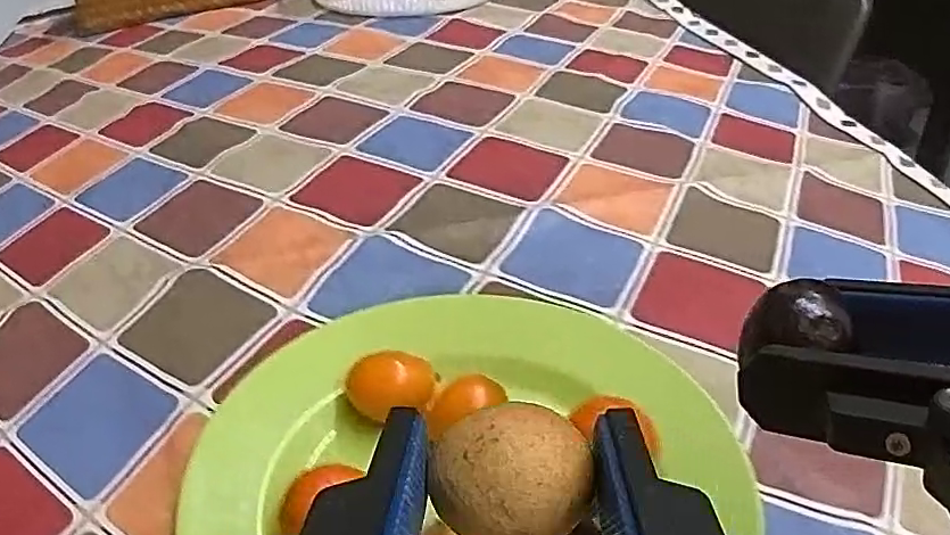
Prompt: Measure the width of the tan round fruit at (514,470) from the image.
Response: 27 millimeters

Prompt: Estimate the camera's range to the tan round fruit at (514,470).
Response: 111 millimeters

